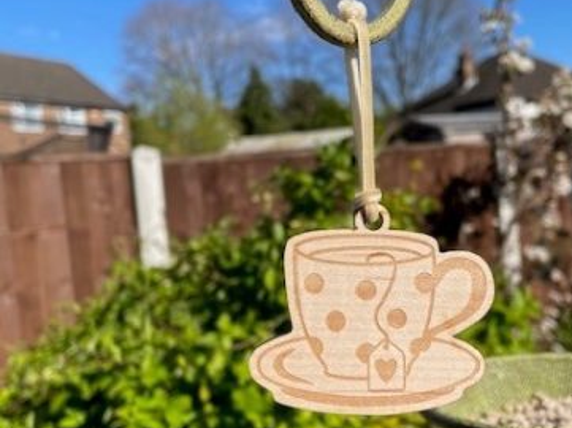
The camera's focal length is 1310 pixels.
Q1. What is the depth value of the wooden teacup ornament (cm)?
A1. I'd estimate 53.1 cm.

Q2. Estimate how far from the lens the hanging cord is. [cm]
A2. 51.0 cm.

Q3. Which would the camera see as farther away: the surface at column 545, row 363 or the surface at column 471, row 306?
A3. The surface at column 545, row 363 is the farther one.

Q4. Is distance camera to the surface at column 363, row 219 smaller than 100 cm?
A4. Yes

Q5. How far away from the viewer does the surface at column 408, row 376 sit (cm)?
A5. I'd say 53.6 cm.

